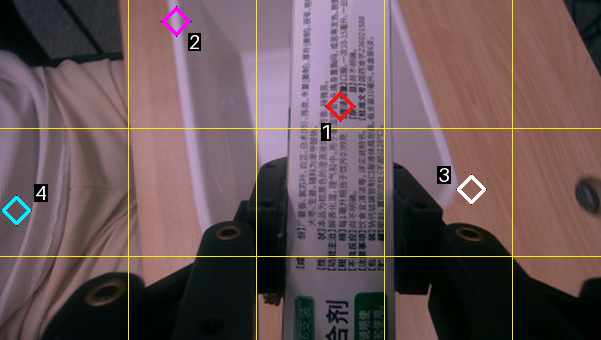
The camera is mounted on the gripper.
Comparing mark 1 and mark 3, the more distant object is mark 3.
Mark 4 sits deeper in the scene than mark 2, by 6 centimetres.
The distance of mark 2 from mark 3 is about 35 centimetres.
